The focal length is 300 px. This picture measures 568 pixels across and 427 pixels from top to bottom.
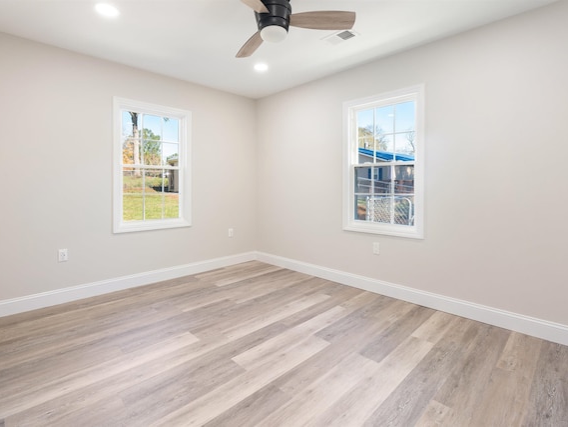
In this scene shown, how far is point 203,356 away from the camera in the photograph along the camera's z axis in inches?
87.4

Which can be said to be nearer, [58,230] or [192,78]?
[58,230]

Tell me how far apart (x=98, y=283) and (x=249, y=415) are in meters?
2.70

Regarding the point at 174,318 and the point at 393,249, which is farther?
the point at 393,249

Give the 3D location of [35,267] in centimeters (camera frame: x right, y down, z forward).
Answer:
(-255, 55, 306)

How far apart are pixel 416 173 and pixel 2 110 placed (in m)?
4.16

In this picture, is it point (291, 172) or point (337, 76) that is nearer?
point (337, 76)

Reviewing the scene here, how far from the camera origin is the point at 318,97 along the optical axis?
13.4 feet

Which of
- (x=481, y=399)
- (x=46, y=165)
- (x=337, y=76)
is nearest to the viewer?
(x=481, y=399)

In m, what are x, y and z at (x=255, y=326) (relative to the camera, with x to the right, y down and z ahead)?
(-0.26, 1.02, 2.70)

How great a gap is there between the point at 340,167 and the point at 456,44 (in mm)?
1713

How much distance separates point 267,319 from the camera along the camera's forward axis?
2842 mm

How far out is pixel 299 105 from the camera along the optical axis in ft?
14.2

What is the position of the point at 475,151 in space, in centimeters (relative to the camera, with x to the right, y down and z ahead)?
(179, -58, 277)

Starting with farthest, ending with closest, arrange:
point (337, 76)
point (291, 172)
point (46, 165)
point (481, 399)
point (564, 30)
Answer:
point (291, 172) → point (337, 76) → point (46, 165) → point (564, 30) → point (481, 399)

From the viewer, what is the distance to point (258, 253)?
5118 millimetres

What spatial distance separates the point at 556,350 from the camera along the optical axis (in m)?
2.29

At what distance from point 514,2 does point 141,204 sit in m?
4.31

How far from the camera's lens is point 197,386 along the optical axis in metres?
1.88

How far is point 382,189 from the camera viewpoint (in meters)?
3.57

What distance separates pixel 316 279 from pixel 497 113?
8.89 feet

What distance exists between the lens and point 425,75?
306 centimetres

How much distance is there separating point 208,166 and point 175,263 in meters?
1.49
